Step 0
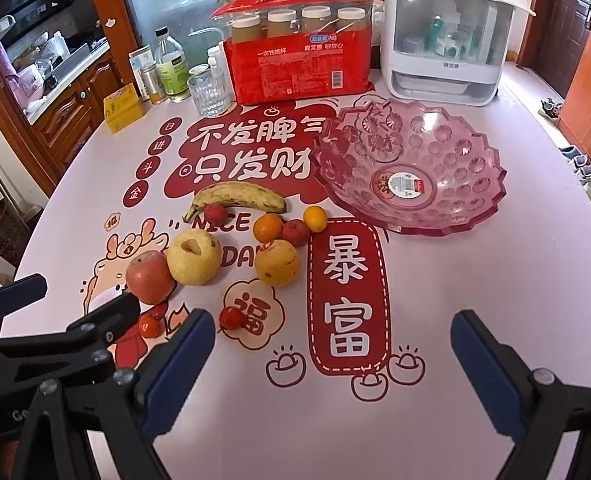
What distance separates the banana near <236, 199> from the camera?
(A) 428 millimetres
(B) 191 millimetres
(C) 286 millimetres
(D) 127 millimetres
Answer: A
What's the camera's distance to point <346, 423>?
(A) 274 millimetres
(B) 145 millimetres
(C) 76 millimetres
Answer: A
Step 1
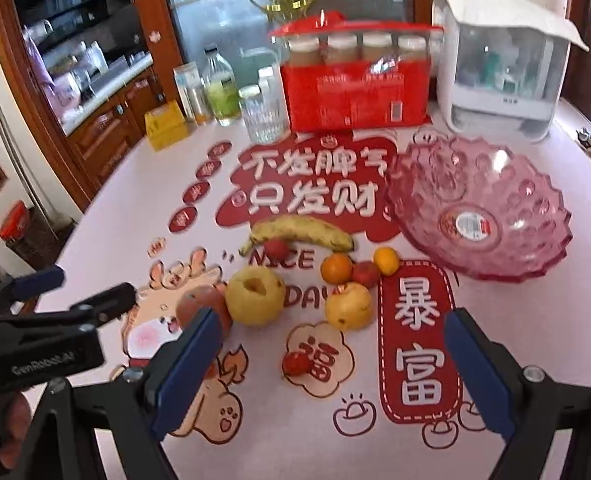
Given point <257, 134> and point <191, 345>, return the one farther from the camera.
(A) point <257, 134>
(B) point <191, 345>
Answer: A
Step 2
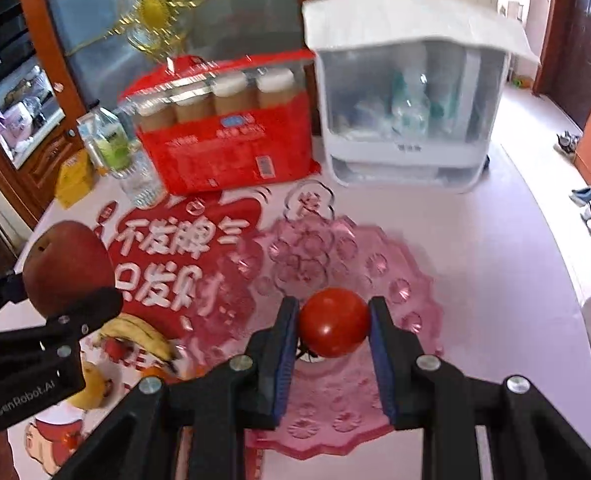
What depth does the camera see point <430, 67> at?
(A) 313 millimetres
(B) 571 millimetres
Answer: A
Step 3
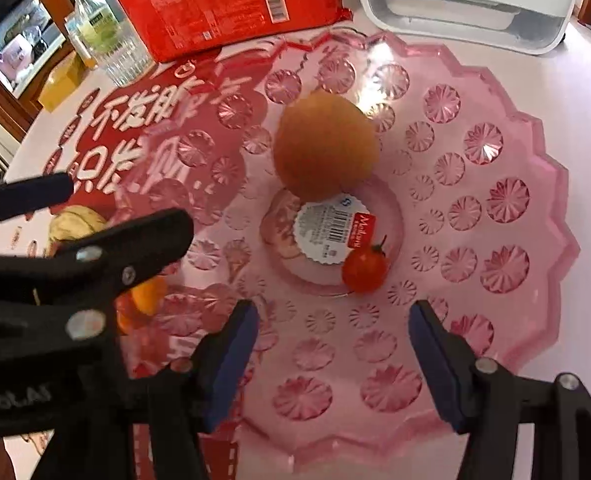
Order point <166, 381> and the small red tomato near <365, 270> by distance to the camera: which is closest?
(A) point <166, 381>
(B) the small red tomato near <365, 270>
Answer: A
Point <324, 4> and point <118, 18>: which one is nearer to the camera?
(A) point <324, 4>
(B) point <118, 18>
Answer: A
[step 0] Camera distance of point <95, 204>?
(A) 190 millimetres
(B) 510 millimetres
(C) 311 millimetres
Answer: B
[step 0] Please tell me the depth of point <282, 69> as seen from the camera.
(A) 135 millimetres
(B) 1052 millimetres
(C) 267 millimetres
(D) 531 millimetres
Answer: D
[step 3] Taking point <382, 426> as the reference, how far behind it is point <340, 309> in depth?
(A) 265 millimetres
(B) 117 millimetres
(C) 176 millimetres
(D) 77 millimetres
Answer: D
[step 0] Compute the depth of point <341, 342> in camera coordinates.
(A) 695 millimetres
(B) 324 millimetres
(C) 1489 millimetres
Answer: B
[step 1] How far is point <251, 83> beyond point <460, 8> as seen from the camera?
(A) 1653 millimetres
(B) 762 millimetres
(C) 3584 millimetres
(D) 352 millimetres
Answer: D
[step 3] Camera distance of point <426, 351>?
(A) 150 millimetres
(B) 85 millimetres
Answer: B
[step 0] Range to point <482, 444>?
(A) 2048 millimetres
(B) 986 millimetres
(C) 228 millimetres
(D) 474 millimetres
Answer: C
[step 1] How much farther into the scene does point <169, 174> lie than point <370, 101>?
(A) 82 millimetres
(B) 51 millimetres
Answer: A
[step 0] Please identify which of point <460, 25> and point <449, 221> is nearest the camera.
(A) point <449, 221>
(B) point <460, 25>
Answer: A
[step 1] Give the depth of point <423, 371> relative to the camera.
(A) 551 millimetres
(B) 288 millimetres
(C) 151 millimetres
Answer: B
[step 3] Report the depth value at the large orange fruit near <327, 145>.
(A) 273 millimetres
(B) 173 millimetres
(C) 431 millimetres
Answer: B
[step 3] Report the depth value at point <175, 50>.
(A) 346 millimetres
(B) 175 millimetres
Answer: A
